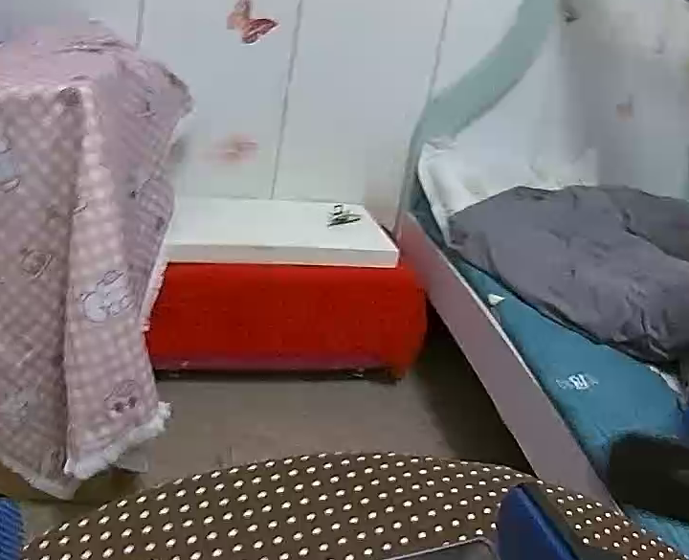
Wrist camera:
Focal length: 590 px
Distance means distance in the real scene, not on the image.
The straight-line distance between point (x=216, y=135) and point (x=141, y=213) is 0.45 m.
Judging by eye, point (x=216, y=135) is 1.51 m from the camera.
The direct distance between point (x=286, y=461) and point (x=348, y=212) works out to 1.29 m.
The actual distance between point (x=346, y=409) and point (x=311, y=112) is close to 0.79 m.
